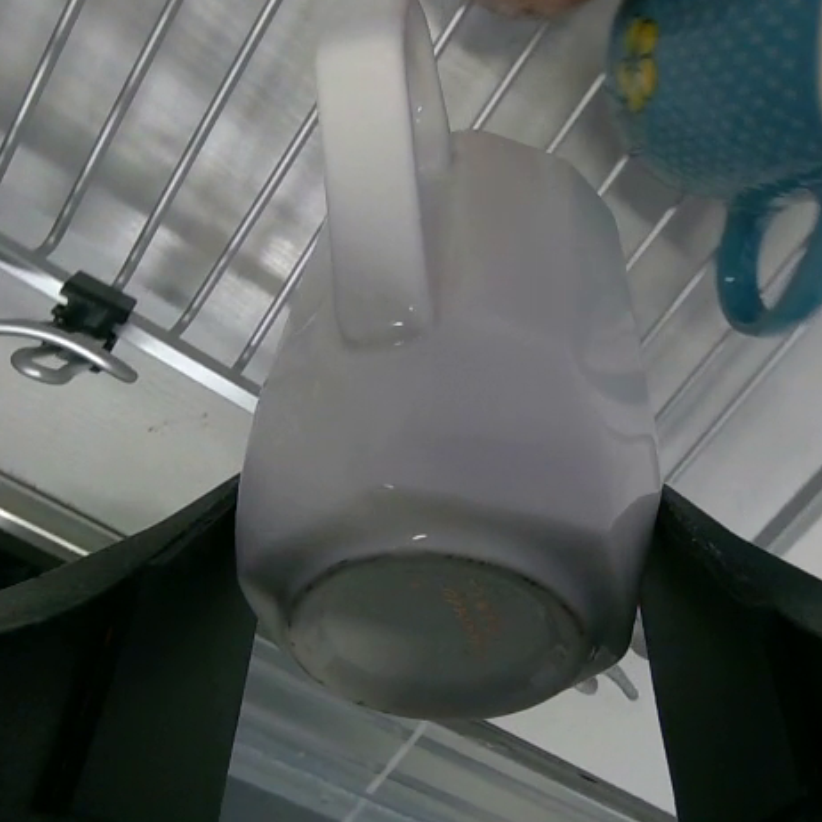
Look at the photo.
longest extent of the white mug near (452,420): 11.7 centimetres.
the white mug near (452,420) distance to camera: 10.0 centimetres.
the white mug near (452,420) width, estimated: 6.4 centimetres.
